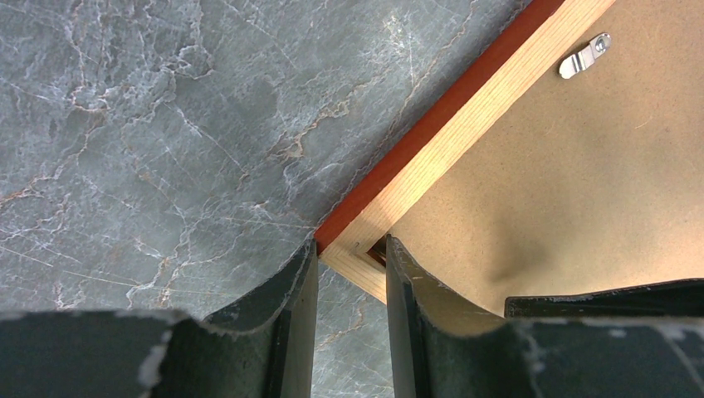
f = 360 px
Question: Which one is closer to the lens, the spot at (631,240) or the spot at (516,118), in this image?
Answer: the spot at (516,118)

Question: Estimate the real-world distance between the spot at (359,252) and the spot at (516,118).
Answer: 8.4 centimetres

Question: Please verify whether the lens is less than 24 centimetres from the spot at (601,40). Yes or no?
Answer: yes

Question: So how far away from us is the spot at (328,118) in this picture?
Answer: 13.5 centimetres

Question: dist the spot at (601,40) to the spot at (631,240)?
Answer: 11.4 centimetres

Question: Estimate the distance that separates the spot at (232,36) and the spot at (30,247).
Answer: 10.8 centimetres

Question: How much distance separates the camera from the spot at (232,36)?
Answer: 11.7 centimetres

Question: What distance separates the spot at (359,252) from the camera?
Answer: 14.1 centimetres

